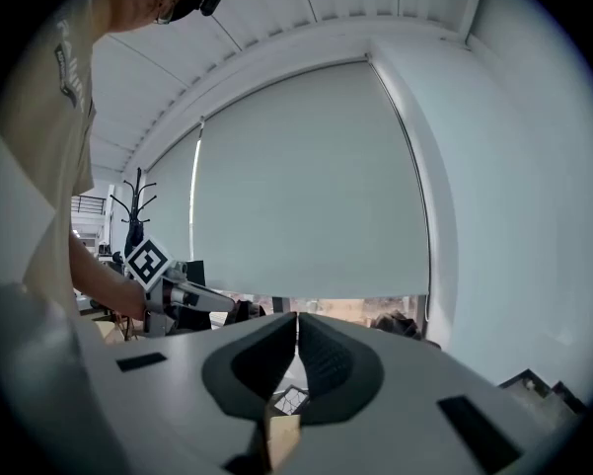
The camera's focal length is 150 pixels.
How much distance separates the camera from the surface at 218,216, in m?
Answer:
1.067 m.
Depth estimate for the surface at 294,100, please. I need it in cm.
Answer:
90.3 cm.
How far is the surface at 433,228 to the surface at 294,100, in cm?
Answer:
126.8 cm.
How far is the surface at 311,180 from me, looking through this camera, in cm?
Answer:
83.5 cm.
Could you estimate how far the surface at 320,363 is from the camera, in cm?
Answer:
7.4 cm.
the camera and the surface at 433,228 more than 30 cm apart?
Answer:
Yes.
